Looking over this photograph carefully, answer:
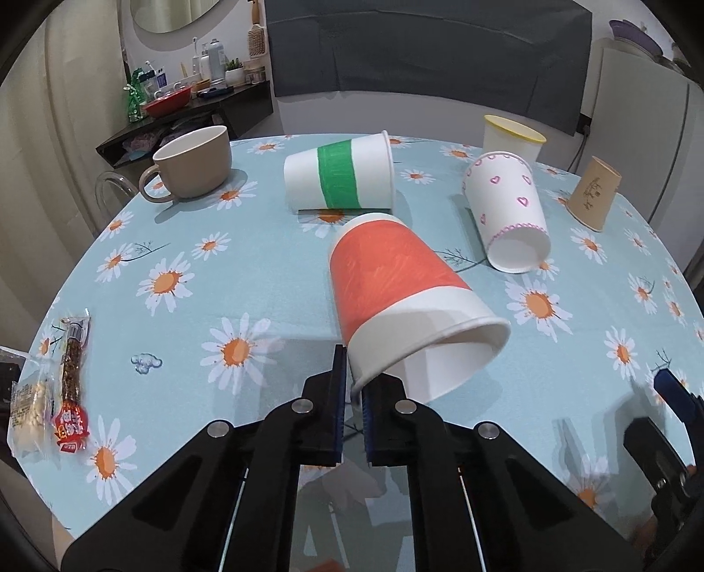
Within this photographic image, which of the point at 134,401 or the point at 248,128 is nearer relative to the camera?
the point at 134,401

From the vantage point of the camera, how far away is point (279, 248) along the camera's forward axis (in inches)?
8.47

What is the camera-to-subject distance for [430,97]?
28.68 inches

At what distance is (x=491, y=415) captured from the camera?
12.6 cm

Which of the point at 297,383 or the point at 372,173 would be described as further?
the point at 372,173

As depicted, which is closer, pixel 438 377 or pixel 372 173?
pixel 438 377

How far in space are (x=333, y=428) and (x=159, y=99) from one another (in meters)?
1.011

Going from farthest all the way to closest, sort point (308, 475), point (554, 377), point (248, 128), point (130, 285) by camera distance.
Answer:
point (248, 128)
point (130, 285)
point (554, 377)
point (308, 475)

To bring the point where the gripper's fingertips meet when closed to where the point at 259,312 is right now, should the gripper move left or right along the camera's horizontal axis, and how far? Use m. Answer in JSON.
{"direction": "left", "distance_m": 0.061}

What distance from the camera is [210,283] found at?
191 millimetres

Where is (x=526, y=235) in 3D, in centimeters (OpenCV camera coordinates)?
(12.4, -3.7, 16.1)

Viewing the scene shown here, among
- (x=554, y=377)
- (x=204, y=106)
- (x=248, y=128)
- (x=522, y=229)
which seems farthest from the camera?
(x=248, y=128)

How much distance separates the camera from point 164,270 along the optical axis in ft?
0.659

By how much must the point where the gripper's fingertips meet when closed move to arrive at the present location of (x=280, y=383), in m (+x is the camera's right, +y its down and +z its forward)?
(-0.039, 0.019, 0.012)

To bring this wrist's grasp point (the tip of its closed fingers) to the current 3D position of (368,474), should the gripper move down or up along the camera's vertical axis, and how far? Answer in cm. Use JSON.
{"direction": "down", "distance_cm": 5.7}

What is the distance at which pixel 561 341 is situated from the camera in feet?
0.500

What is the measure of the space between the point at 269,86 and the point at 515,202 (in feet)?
3.170

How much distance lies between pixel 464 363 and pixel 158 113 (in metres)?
0.990

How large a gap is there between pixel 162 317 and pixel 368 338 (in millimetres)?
167

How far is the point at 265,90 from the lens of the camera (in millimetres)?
726

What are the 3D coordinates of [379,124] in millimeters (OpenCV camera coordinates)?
(102, -574, 834)

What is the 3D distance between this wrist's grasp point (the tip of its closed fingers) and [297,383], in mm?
37

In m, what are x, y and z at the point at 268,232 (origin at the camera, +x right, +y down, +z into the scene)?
(-0.073, -0.048, 0.228)

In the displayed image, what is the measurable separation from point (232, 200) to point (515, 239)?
0.910ft

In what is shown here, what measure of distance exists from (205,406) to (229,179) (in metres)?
0.284

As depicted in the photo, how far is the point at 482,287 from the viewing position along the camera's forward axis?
0.186 m

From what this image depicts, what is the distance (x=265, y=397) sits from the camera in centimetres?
13.6
